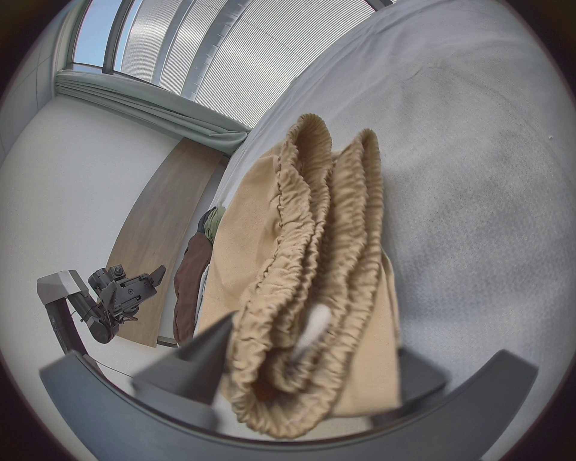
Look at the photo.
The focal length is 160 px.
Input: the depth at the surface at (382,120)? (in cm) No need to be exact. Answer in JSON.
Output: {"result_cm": 10}
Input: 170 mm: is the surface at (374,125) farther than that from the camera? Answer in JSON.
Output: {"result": false}
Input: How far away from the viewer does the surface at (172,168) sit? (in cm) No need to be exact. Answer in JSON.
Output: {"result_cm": 94}
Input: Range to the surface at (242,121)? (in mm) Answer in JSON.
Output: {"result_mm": 1046}
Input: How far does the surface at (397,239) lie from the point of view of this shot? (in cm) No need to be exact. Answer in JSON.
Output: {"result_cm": 7}
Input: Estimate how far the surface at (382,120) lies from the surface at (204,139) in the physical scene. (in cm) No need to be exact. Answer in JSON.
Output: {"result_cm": 132}
